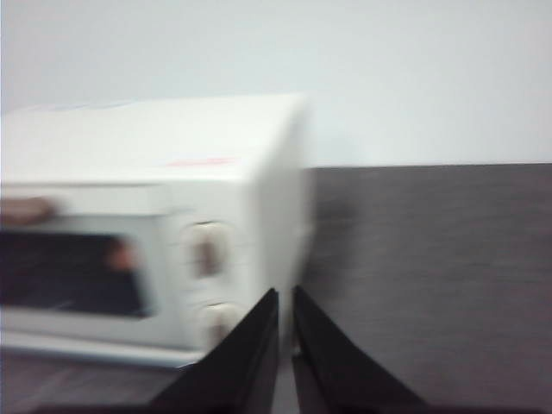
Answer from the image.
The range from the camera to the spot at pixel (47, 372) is 383mm.
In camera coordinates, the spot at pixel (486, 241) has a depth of 501mm.
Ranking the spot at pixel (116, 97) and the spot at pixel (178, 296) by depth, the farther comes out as the spot at pixel (116, 97).
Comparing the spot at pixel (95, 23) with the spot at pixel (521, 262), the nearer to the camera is the spot at pixel (521, 262).
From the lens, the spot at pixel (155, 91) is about 743mm away.
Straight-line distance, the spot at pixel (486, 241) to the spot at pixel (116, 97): 691mm.
